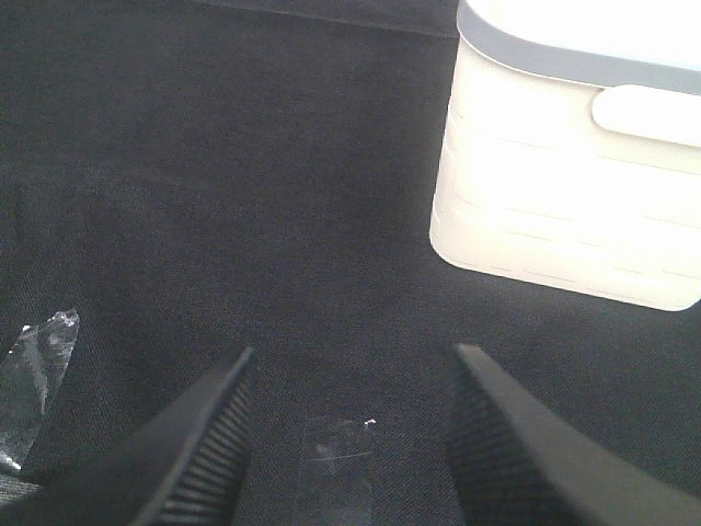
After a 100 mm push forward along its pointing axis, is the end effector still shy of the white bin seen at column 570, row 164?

yep

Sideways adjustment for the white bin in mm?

right: 134 mm

